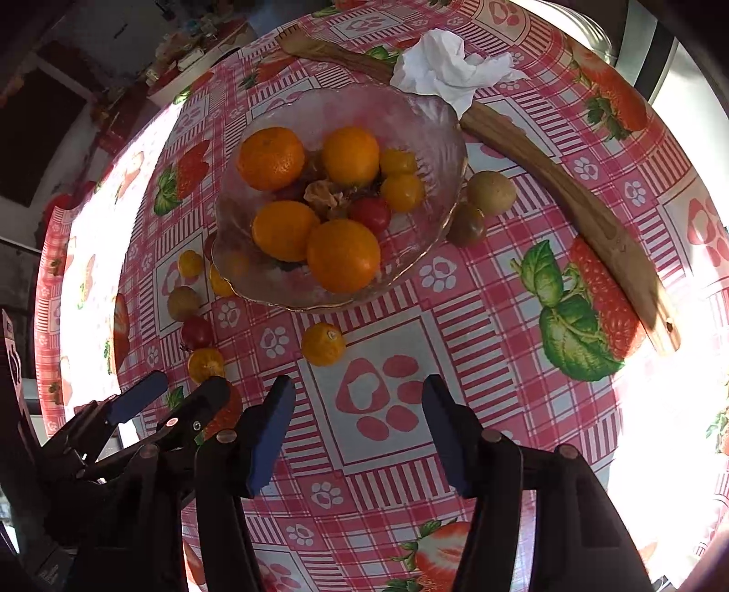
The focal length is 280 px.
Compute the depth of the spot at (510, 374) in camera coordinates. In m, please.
0.118 meters
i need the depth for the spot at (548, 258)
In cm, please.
12.0 centimeters
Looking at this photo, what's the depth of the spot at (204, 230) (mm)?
190 millimeters
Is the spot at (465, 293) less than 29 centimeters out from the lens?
yes
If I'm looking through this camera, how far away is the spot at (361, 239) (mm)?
116 millimeters
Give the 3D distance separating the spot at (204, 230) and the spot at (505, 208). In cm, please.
20.6 centimeters
